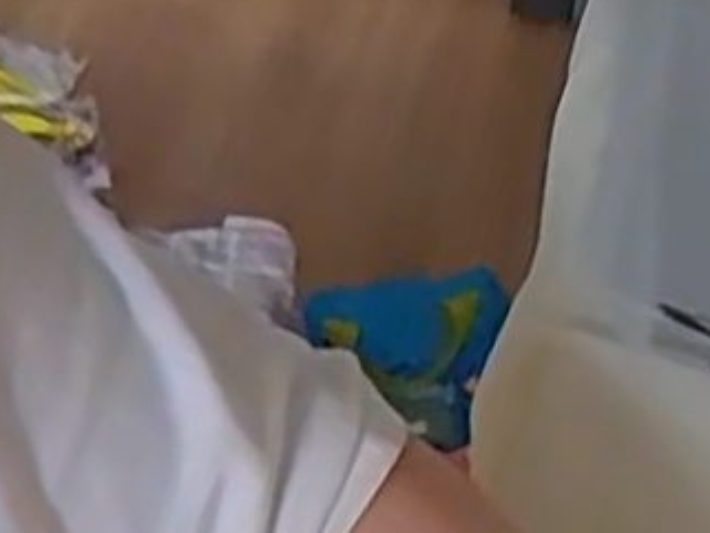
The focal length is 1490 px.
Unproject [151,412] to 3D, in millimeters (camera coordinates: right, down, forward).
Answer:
(-46, 33, 339)

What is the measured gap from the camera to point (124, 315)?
336 millimetres

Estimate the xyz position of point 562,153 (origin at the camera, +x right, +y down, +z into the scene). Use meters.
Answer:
(0.078, -0.042, 0.558)

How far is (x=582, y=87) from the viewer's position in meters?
0.593

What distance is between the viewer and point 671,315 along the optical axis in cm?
48.6

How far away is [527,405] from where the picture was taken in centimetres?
49.2

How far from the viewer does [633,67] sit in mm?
595

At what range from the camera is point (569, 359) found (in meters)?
0.497

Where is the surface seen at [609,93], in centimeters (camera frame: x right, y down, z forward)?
(10.0, -6.8, 58.4)

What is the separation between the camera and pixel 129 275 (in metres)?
0.338

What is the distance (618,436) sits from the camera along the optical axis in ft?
1.552

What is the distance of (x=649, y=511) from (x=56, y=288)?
21.4 centimetres

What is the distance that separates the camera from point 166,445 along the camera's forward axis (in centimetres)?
34.0
